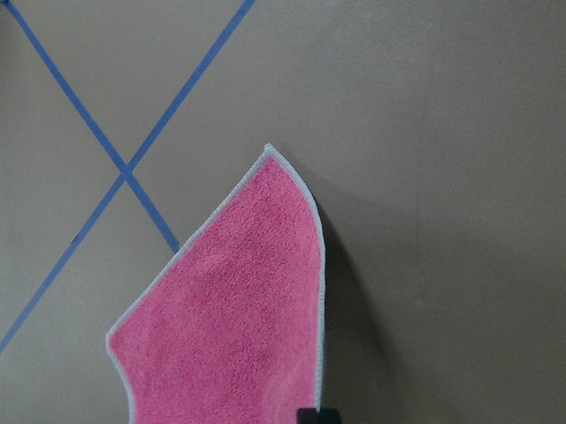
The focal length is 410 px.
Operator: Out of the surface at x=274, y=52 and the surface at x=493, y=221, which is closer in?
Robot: The surface at x=493, y=221.
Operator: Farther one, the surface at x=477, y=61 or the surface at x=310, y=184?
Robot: The surface at x=310, y=184.
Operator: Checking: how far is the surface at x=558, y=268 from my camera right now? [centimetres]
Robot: About 21.6 centimeters.
